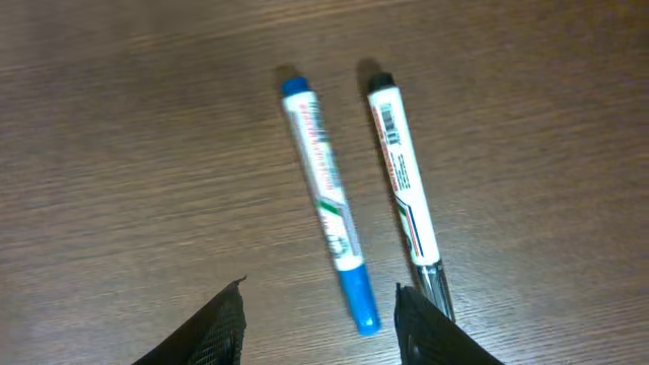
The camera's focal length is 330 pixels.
Operator: If you measured the blue-capped marker with a tape, what would you get along its longest side?
Options: 41.4 cm | 24.8 cm | 14.9 cm | 69.0 cm
Robot: 14.9 cm
Operator: Depth of the blue-capped marker from the viewer?
Options: 34.1 cm | 16.7 cm
Robot: 16.7 cm
Operator: Let's figure out how wide the blue-capped marker is.
Robot: 1.7 cm
